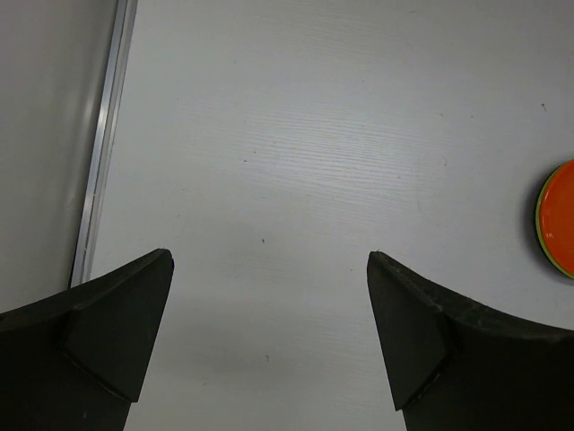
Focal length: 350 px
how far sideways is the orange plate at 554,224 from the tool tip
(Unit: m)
Right 0.322 m.

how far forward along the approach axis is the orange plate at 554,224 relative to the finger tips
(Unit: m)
0.171 m.

